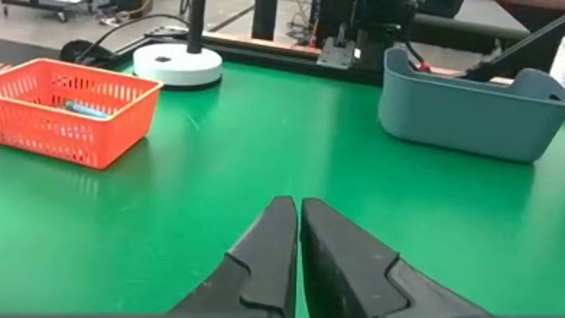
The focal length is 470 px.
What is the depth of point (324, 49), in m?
0.801
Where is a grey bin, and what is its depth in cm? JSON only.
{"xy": [489, 119], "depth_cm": 50.8}
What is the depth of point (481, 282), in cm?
33.5
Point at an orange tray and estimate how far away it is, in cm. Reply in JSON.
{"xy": [36, 117], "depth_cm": 41.2}
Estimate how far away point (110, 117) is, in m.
0.398
